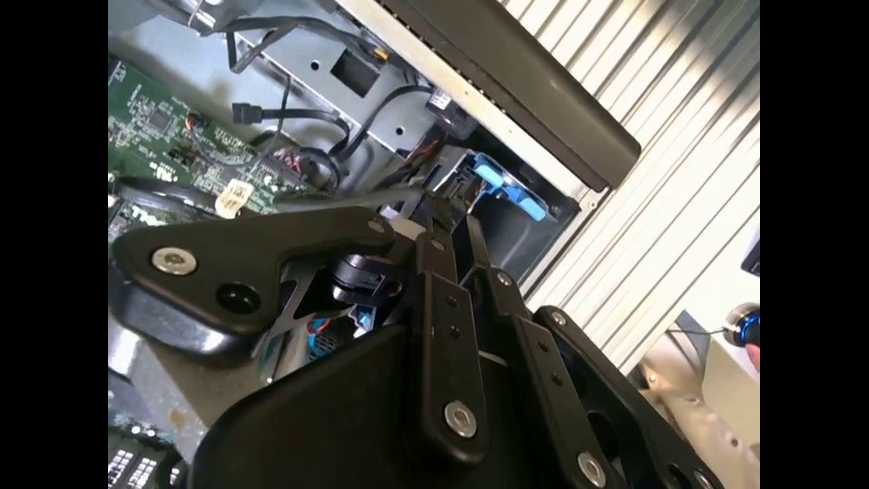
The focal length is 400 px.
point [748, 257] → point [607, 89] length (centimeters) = 41.3
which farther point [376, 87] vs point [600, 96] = point [600, 96]
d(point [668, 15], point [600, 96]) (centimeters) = 9.1
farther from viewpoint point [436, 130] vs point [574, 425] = point [436, 130]
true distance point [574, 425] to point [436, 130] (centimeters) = 21.2
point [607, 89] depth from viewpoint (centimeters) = 37.1
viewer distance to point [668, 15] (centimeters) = 36.2
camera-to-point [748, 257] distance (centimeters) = 59.4
